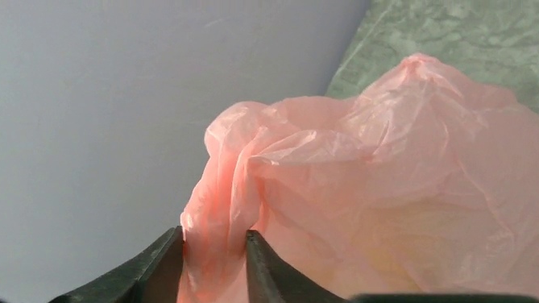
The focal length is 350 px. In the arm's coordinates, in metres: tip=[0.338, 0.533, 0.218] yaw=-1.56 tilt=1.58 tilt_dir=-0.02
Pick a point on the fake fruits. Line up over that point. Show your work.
Fake fruits: at (387, 242)
Spot straight below the gripper: (409, 280)
Offset right in the image ≈ 0.008 m (measured in the arm's xy plane; from this camera angle, the point appears left of the landing spot)
Offset up in the image ≈ 0.014 m
Image right, in the arm's axes = (cos(yaw), sin(yaw)) = (cos(-1.56), sin(-1.56)) = (0.011, -1.000)
Image up, in the arm's axes = (-sin(yaw), cos(yaw)) = (1.000, 0.011)
Move = offset right · image right + offset up · image up = 0.008 · (0.011, -1.000) + 0.014 · (1.000, 0.011) = (0.014, -0.008) m
New position = tip + move = (0.338, 0.533) + (0.014, -0.008) = (0.352, 0.525) m
Distance to move = √(0.014² + (-0.008)²) = 0.016 m
Lined up to begin with (within 0.02 m)? 0.016 < 0.02, so yes
